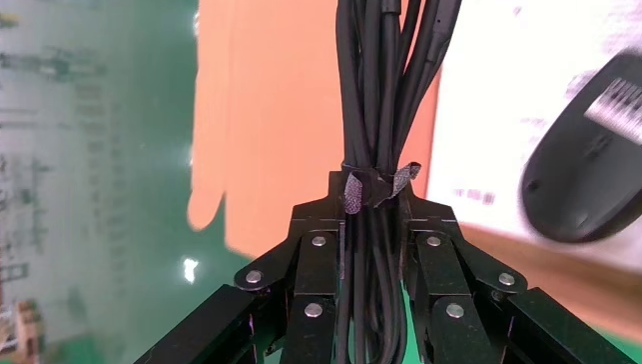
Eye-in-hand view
[request] Is distance camera to the surface at (584,198) smaller than 100 millimeters? Return JSON.
[reply] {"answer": false}
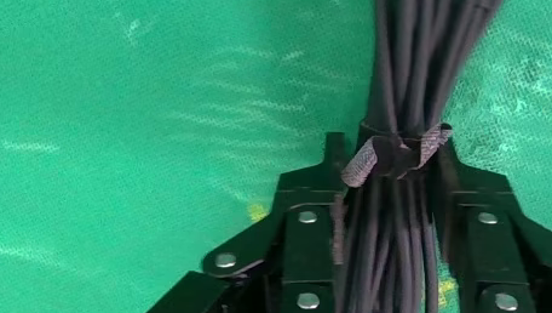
[request] Is distance camera to the surface at (440,62) smaller than 100 millimeters? Return JSON.
[reply] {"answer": false}
